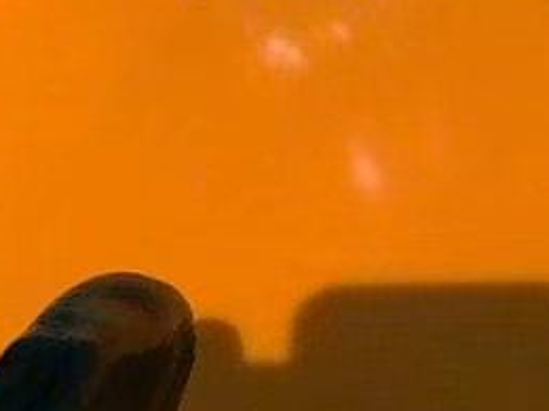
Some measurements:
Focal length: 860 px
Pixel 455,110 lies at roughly 16.7 cm from the camera.
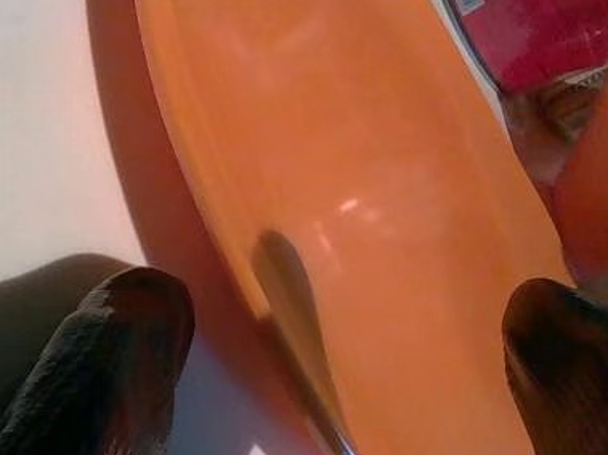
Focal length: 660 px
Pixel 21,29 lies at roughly 11.0 cm from the camera.
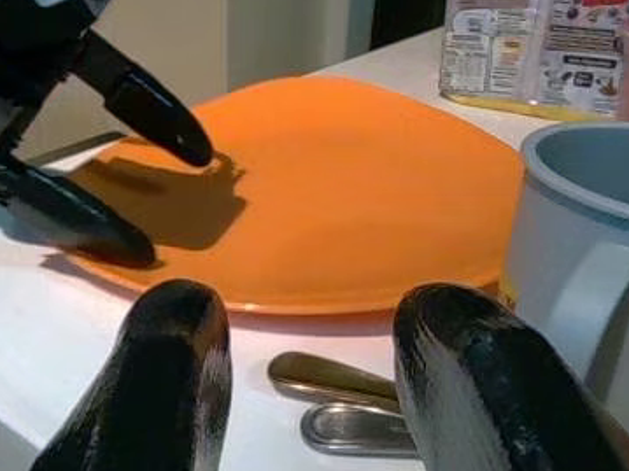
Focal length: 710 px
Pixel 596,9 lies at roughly 47.0 cm from the camera.
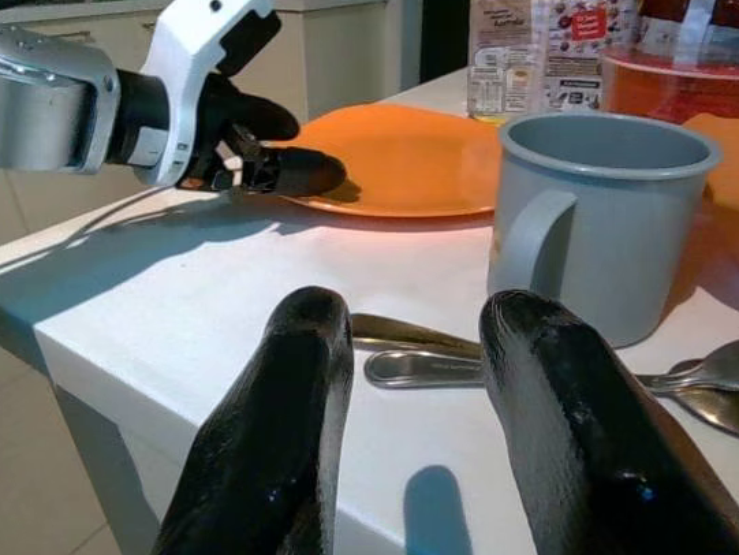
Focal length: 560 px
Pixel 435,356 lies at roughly 21.6 cm from the camera.
